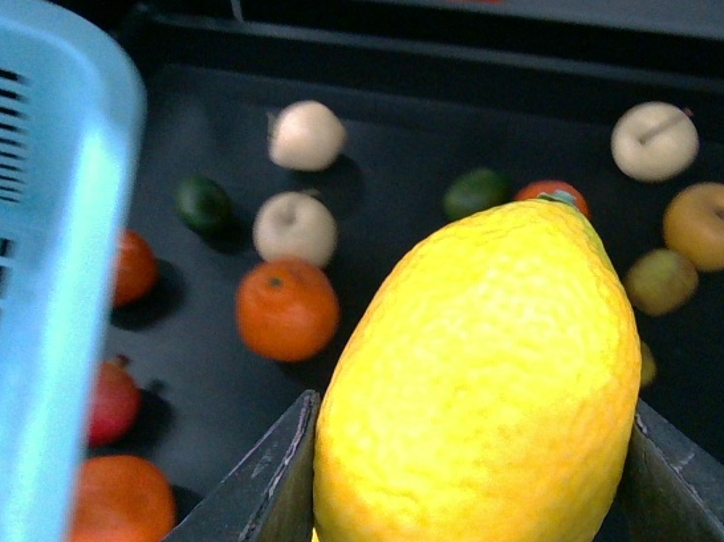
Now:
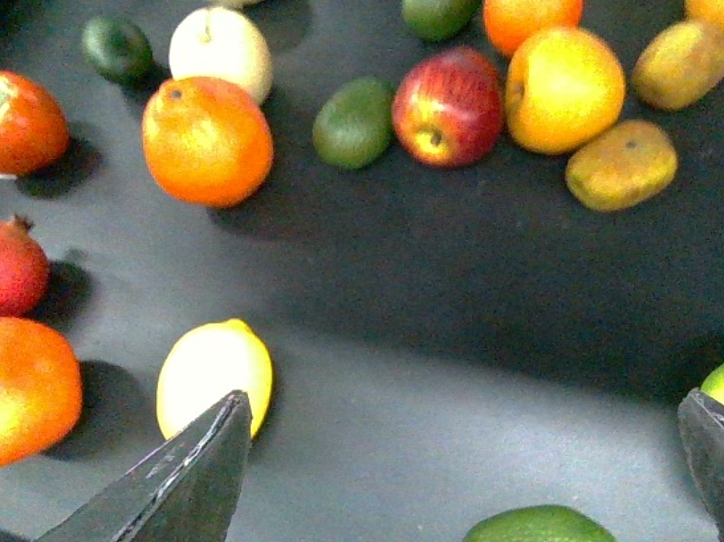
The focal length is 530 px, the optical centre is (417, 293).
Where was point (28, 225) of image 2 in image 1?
[125, 361]
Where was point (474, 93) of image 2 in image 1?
hidden
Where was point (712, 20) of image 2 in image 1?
[683, 254]
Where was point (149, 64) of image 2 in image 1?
[228, 218]
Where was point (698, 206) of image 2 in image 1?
[668, 400]
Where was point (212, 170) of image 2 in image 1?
[294, 340]
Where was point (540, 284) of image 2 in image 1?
hidden
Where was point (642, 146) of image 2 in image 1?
hidden
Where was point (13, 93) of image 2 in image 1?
[125, 246]
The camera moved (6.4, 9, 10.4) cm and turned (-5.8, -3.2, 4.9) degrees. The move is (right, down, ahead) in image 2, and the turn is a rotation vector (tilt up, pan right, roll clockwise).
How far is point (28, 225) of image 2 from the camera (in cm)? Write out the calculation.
Match in image 1: (125, 361)
Lens distortion: small
Corrected for the turn = (125, 361) rotated by (5.8, 3.2, -4.9) degrees = (169, 328)
Shift in x = 169 - 28 = 141 px
Pixels from centre = 169 - 417 = -248 px
Depth = (focal length · move right - pixels from centre · move ahead) / shift = (530 · 6.4 - (-248) · 10.4) / 141 = (3392 - (-2579.2)) / 141 = 5971.2 / 141 = 42.3 cm
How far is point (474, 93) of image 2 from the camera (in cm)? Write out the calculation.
Match in image 1: hidden, so can't triangulate
Estimated depth ≈ 35.9 cm
